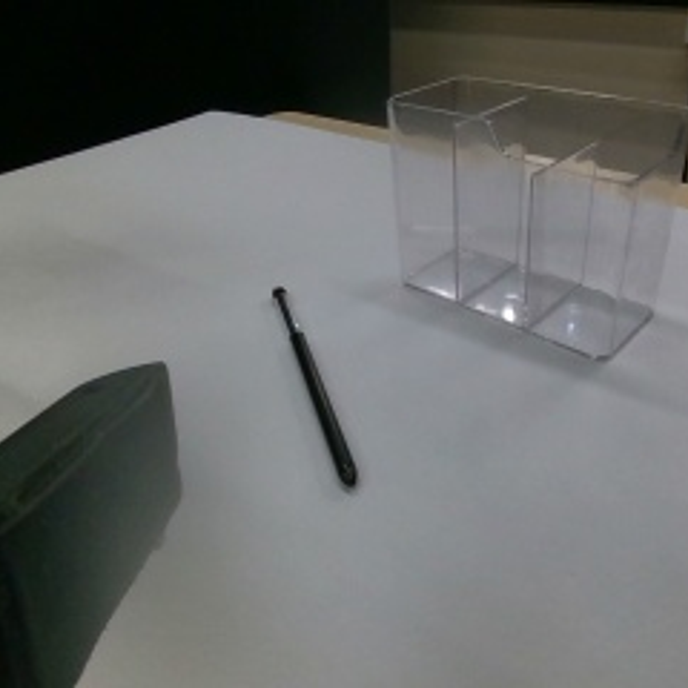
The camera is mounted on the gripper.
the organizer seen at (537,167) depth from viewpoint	25.7 centimeters
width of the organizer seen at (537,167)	13.0 centimeters
